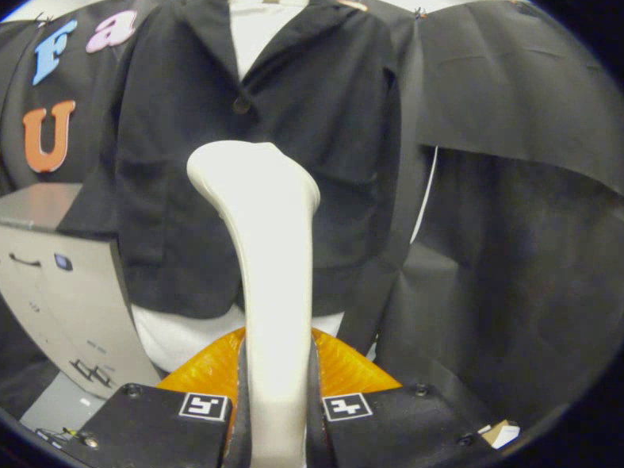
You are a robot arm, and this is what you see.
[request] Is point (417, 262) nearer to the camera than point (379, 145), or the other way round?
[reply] Point (379, 145)
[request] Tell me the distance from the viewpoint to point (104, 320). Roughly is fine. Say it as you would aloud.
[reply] Thirty-five centimetres
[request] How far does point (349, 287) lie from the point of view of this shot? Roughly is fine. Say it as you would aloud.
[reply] Thirty-eight centimetres
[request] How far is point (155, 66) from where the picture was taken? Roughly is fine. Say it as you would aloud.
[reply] Twenty-one centimetres
